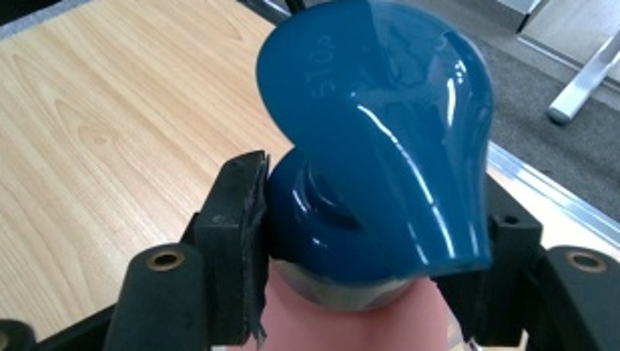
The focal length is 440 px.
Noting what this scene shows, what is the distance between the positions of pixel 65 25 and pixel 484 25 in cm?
140.6

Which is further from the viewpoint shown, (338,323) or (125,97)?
(125,97)

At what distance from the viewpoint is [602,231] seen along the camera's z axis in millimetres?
1058

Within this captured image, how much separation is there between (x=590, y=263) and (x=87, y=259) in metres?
0.291

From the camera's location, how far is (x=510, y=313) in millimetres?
79

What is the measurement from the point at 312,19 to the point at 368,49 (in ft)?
0.038

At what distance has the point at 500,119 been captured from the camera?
124.3 centimetres

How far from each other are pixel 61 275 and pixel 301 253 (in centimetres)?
25.2

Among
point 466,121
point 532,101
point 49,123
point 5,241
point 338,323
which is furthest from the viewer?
point 532,101

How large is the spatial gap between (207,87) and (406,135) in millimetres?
344

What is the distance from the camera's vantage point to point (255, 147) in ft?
1.143

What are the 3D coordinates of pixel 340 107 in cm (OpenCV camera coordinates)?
(0.4, -1.0, 6.4)

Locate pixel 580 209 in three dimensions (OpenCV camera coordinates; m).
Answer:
(0.675, 0.085, 1.088)

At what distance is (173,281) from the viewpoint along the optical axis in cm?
6.4

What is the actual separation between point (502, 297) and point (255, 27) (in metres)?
0.406

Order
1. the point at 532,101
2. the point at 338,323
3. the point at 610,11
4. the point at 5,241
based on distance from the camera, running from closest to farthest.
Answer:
the point at 338,323 < the point at 5,241 < the point at 532,101 < the point at 610,11

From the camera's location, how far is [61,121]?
34.8 cm

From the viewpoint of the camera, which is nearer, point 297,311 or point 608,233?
point 297,311

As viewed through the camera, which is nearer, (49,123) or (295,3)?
(49,123)

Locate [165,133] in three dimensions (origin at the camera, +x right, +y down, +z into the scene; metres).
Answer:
(-0.116, -0.034, 0.349)

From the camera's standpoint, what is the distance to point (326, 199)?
8.4 cm

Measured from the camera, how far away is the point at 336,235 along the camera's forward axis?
8.5 cm

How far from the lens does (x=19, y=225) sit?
0.968 feet
